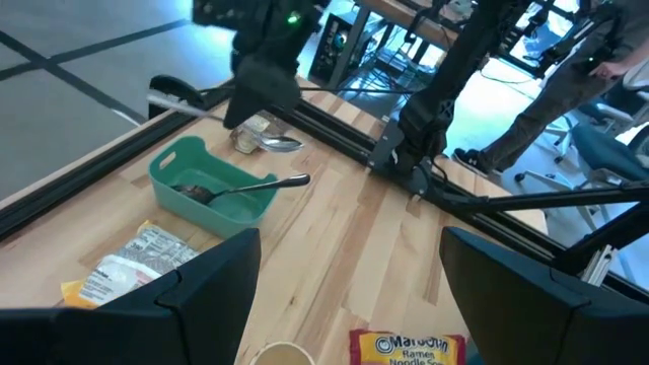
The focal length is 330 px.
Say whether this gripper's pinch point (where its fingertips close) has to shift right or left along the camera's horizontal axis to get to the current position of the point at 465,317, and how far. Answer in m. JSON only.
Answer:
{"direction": "right", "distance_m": 0.029}

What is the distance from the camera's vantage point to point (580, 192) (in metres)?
0.537

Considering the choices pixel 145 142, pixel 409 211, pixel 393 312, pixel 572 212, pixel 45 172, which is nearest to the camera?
pixel 393 312

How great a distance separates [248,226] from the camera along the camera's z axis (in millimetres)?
401

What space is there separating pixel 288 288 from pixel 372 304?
11.8cm

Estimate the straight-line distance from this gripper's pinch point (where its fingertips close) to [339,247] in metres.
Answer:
0.390

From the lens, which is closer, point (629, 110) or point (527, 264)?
point (527, 264)

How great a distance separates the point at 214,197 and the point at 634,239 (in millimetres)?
665

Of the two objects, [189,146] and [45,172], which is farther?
[45,172]

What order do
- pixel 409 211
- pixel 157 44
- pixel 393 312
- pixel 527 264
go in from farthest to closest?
pixel 157 44 > pixel 409 211 > pixel 393 312 > pixel 527 264

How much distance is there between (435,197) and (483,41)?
28.4 centimetres

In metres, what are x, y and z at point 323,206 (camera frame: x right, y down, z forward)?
(-0.004, 0.034, 0.539)

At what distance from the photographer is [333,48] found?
2.364m

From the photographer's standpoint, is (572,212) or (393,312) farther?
(572,212)

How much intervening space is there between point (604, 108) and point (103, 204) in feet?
10.802

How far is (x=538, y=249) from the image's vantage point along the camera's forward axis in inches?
24.85

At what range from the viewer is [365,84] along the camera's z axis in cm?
238.7

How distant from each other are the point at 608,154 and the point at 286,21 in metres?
2.605

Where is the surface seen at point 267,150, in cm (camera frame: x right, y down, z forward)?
(-10.5, -6.2, 58.2)

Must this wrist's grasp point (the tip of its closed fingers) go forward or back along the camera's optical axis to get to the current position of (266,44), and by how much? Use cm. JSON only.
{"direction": "forward", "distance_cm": 19.6}

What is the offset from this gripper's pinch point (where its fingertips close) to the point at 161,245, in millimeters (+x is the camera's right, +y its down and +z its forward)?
(-192, 48, 251)

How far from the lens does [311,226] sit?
19.77 inches

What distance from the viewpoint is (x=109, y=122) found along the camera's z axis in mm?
1612

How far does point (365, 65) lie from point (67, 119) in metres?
1.927

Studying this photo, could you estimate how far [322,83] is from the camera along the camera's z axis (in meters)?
2.462

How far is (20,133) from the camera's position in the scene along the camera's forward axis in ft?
4.617

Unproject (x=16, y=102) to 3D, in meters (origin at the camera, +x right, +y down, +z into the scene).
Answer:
(-1.436, -0.383, 1.507)
